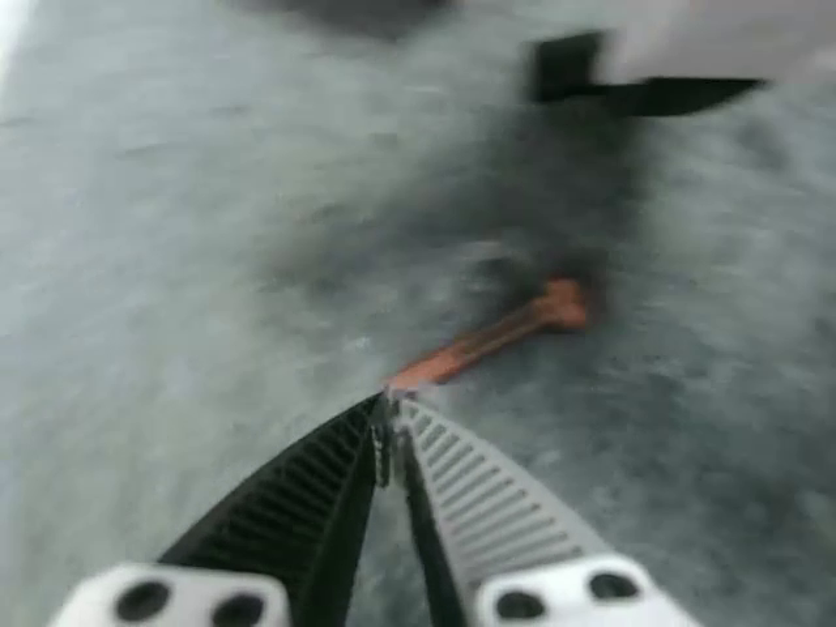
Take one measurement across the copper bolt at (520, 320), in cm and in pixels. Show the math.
True size ≈ 6.6 cm
Endpoints: (406, 366), (583, 296)
Size in the image = √((583 - 406)² + (366 - 296)²) = 190 px
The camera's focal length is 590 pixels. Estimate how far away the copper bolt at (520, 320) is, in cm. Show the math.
Distance from the camera = focal length × true size / size in the image = 590 × 6.6 / 190 = 20.5 cm
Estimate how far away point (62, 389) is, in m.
0.309
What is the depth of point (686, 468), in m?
0.166
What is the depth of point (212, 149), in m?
0.278
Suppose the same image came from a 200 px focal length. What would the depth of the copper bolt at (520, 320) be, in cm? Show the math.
Distance from the camera = focal length × true size / size in the image = 200 × 6.6 / 190 = 6.9 cm
